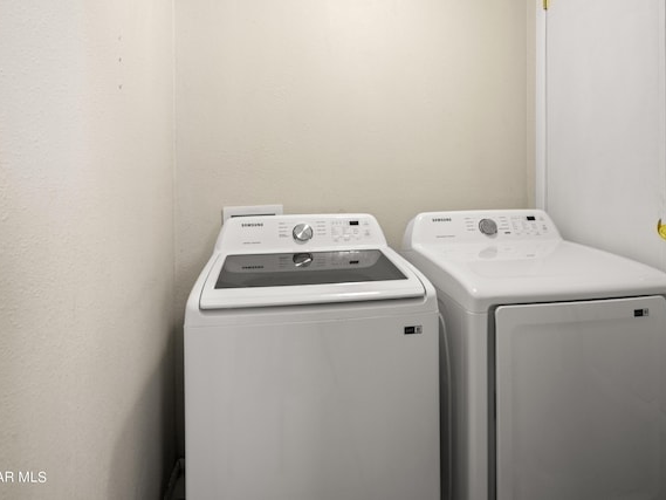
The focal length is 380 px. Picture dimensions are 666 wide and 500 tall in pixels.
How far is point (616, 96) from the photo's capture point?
1.28 meters

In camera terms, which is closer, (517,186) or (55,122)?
(55,122)

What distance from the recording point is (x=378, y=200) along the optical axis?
171 centimetres

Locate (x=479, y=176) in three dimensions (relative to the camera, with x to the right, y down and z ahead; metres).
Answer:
(0.67, -0.34, 1.76)

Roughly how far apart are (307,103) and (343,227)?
0.58 metres

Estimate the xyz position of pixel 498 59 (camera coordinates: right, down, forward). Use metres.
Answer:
(0.76, -0.87, 1.75)

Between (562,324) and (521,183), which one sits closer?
(562,324)

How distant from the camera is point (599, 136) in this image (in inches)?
53.9

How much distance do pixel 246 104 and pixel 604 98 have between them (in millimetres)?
1348

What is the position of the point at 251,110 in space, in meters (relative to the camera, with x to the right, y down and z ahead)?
(-0.34, -0.58, 1.62)

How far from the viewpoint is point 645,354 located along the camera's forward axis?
990 mm

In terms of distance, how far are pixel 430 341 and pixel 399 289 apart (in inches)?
6.1

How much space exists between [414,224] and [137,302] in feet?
3.31

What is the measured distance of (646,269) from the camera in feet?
3.56

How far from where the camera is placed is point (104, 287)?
2.70 ft

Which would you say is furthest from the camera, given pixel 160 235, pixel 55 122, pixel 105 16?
pixel 160 235

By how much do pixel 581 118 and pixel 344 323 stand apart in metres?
1.26

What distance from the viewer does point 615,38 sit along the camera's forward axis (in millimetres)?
1270

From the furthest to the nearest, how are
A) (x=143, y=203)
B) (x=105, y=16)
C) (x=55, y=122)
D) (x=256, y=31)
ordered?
(x=256, y=31) → (x=143, y=203) → (x=105, y=16) → (x=55, y=122)

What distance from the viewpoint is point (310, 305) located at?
0.95m

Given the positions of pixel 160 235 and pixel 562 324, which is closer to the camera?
pixel 562 324

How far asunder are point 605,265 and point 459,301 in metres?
0.51

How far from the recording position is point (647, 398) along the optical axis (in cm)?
100
